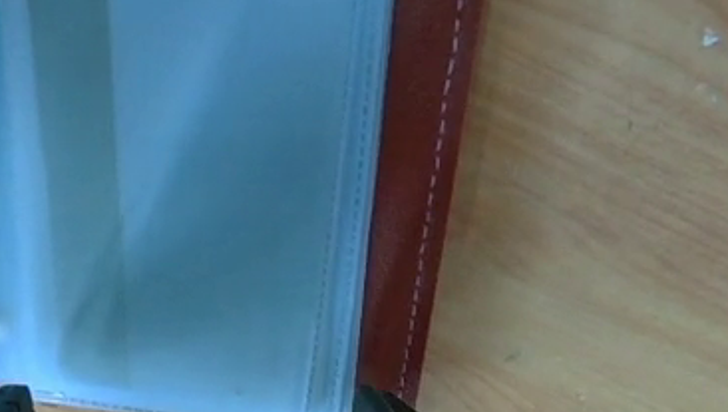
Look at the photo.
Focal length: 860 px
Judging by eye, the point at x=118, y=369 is 5.9 inches from the camera.
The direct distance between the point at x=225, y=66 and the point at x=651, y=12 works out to 2.5 inches.
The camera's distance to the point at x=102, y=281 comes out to 5.7 inches.
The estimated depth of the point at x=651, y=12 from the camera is 5.5 inches.
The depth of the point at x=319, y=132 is 5.4 inches.
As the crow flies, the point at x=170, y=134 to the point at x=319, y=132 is 0.9 inches.
